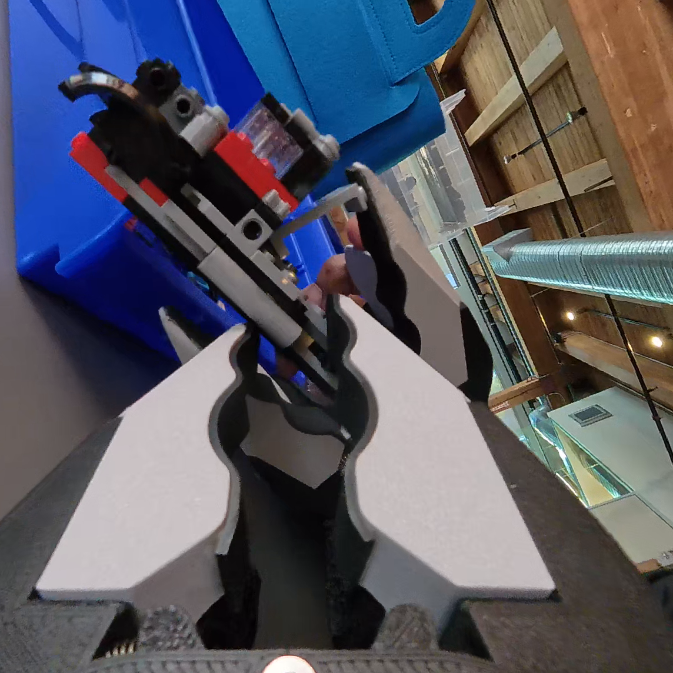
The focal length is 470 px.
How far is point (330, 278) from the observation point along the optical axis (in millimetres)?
227

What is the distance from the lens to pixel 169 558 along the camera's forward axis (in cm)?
6.3

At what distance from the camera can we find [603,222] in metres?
5.416

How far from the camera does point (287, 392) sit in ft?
0.629

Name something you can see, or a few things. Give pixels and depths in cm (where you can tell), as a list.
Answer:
- light blue felt bag (309,5): 49.9 cm
- blue plastic bin (65,109)

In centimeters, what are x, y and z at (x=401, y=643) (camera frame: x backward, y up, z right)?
(-5.6, -3.7, 0.7)

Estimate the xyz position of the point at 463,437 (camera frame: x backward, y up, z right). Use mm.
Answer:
(-90, -19, 23)

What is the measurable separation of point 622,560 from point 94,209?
17.8cm

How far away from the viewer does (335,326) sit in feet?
0.426

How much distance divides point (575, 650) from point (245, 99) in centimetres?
46.8

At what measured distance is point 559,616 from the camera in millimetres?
62

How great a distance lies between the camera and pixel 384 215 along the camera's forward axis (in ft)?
0.490

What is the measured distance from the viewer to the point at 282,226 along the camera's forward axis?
5.29 inches
